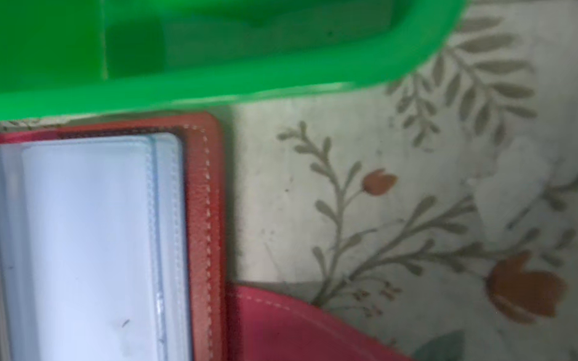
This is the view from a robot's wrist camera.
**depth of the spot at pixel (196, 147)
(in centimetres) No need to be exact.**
10

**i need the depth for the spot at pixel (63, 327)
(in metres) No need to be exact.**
0.11

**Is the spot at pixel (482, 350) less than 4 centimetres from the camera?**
No.

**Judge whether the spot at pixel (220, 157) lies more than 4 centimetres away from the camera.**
Yes.

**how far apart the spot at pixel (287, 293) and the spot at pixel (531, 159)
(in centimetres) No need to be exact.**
5

